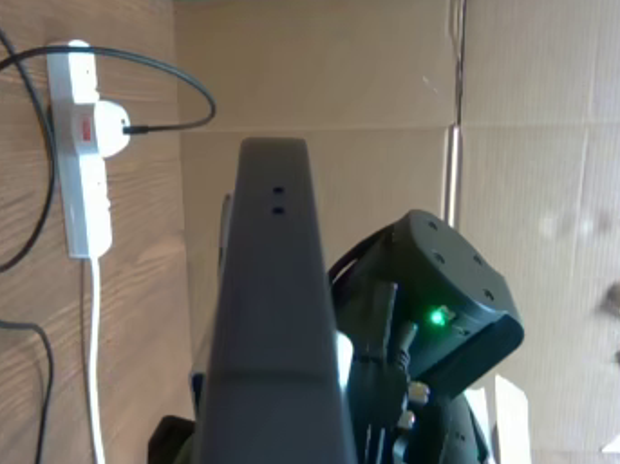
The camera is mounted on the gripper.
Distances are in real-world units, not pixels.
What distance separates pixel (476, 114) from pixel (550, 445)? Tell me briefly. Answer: Close to 58 cm.
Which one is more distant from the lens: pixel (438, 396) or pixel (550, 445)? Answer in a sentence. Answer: It's pixel (550, 445).
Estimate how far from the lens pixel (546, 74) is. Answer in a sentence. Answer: That's 94 cm.
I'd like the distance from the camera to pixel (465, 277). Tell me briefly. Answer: Around 25 cm.
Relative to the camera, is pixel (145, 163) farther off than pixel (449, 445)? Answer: Yes.
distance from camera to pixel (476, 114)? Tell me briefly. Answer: 95 cm from the camera.
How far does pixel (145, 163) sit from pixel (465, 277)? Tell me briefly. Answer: Somewhere around 62 cm.
